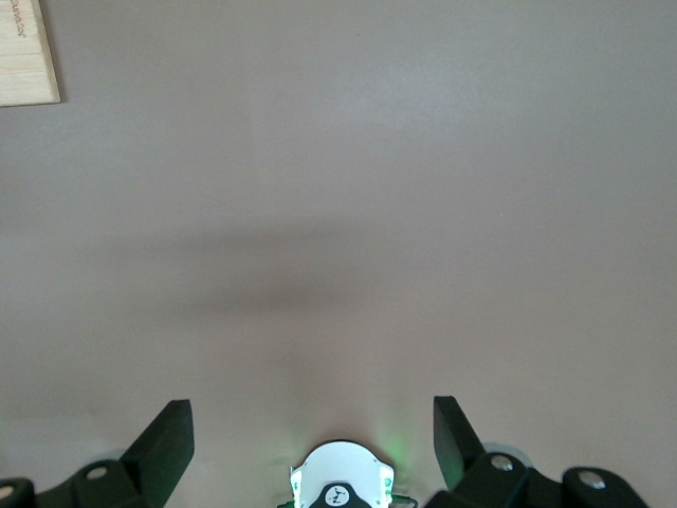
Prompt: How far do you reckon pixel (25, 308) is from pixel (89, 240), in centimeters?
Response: 17

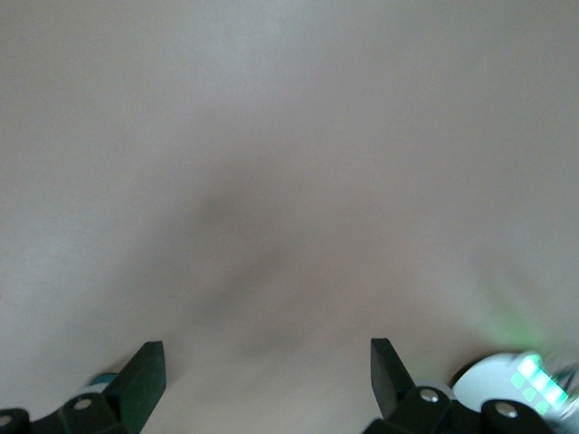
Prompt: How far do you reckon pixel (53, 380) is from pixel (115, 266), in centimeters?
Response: 20

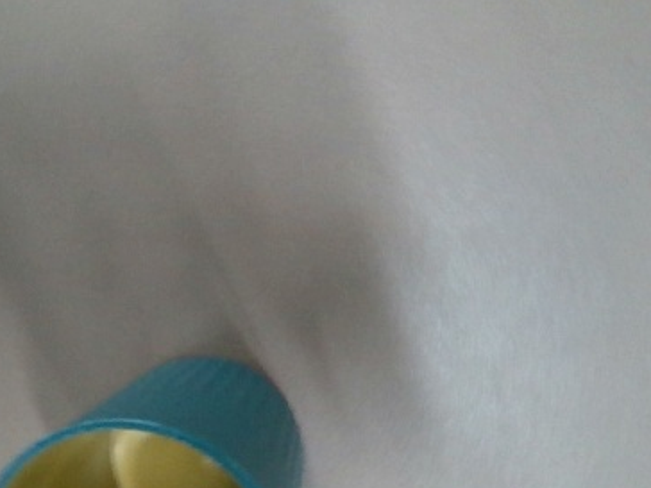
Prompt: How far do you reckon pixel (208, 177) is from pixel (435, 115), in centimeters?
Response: 8

